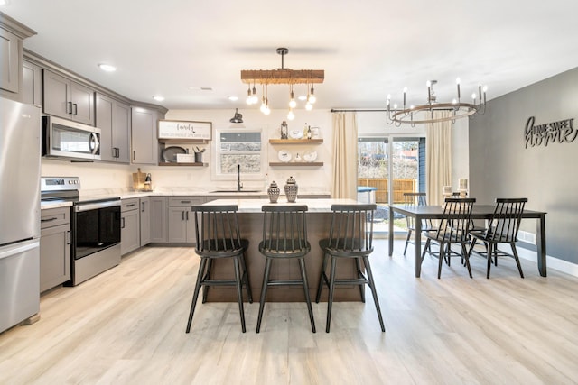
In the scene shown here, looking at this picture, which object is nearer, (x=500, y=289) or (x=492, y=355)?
(x=492, y=355)

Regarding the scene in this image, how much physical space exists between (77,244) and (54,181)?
71 cm

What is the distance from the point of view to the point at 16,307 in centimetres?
231

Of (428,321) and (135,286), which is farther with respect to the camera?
(135,286)

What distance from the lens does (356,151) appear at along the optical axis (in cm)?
561

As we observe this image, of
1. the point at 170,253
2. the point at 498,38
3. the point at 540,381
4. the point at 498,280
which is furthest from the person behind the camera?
the point at 170,253

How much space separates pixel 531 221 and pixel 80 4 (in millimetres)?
5730

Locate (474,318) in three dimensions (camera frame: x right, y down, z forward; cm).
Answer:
(153, 104, 255)

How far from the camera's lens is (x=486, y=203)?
521 centimetres

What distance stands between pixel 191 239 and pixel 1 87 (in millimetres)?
3189

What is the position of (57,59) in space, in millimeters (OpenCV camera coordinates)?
(-2492, -1428, 3320)

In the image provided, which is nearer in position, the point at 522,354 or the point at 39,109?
the point at 522,354

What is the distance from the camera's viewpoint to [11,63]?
247 centimetres

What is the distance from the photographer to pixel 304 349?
2.09m

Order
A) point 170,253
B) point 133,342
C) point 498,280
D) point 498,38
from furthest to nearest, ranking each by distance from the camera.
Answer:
point 170,253 > point 498,280 > point 498,38 > point 133,342

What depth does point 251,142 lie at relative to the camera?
18.9 feet

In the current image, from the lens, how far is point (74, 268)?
3.31m

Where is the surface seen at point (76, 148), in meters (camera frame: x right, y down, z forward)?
(-2.52, -0.52, 3.66)

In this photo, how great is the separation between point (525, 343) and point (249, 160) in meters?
4.62

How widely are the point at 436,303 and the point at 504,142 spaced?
3.26m

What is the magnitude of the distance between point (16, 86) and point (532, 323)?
4.59 metres

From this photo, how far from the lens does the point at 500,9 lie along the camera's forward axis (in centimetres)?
238

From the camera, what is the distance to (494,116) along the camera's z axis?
16.3ft
